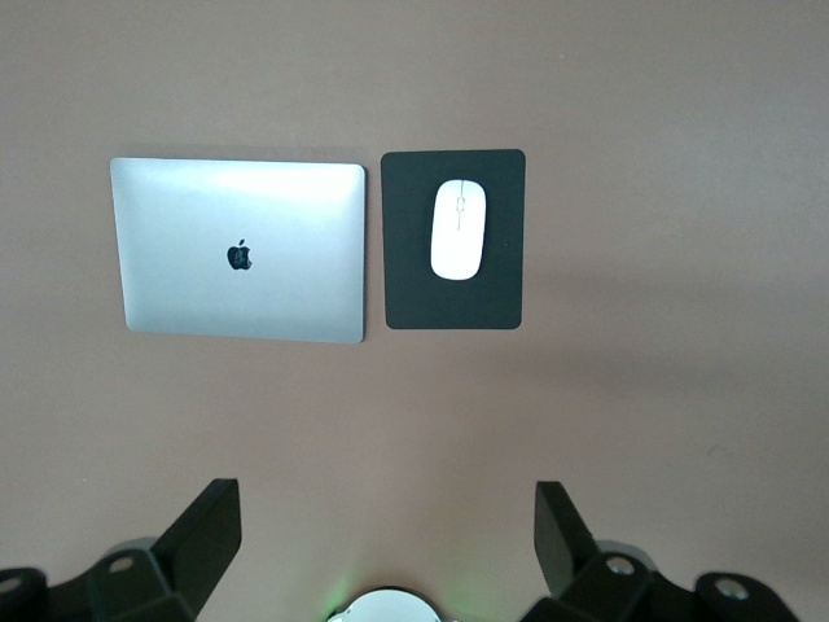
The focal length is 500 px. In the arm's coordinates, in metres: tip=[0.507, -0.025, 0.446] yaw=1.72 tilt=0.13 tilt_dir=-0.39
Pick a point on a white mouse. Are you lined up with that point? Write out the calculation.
White mouse: at (459, 220)
Where the gripper would land: (434, 295)
Gap right in the image ≈ 0.030 m
Gap up in the image ≈ 0.087 m
Image right, in the arm's axes = (cos(yaw), sin(yaw)) = (cos(1.72), sin(1.72)) = (-0.149, 0.989)
Image up, in the arm's axes = (-sin(yaw), cos(yaw)) = (-0.989, -0.149)
Move = gap right * image right + gap up * image up = 0.030 * (-0.149, 0.989) + 0.087 * (-0.989, -0.149) = (-0.091, 0.017) m
New position = tip + move = (0.507, -0.025) + (-0.091, 0.017) = (0.416, -0.008) m
Distance to move = sqrt((-0.091)^2 + 0.017^2) = 0.093 m
Lined up (within 0.02 m)? 0.093 >= 0.02, so no
